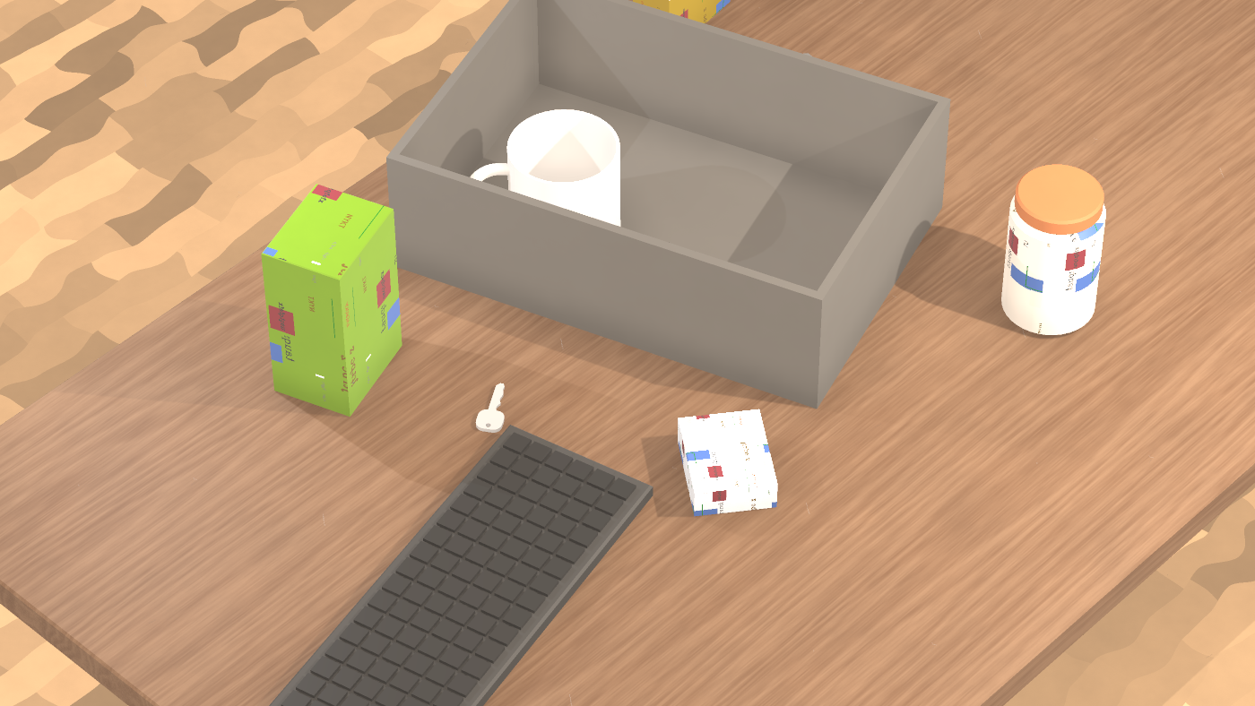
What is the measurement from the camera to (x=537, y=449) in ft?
9.691

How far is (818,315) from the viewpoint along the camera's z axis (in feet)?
9.632

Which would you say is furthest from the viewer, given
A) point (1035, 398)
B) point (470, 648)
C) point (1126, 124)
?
point (1126, 124)

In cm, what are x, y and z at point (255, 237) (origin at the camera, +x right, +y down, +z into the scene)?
(-42.1, -13.0, 430.3)

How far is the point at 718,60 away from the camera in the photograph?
3.166 metres

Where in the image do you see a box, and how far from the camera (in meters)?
(727, 462), 2.929 meters

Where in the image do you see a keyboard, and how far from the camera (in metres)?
(474,581), 2.857 metres

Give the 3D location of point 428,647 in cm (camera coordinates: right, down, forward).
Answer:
(-14.7, 21.8, 281.1)

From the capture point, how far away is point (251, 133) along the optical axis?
14.528 ft

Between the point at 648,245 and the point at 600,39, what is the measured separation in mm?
305

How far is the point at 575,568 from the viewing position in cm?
287.0

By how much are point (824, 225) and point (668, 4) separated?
0.259m

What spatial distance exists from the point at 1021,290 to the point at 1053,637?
328 millimetres

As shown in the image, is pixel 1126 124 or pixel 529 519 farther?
pixel 1126 124

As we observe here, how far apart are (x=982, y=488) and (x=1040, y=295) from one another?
0.180 metres

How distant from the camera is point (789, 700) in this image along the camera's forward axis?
2.797 meters

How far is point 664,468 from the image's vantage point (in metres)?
2.963

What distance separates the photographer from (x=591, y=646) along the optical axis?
2834mm
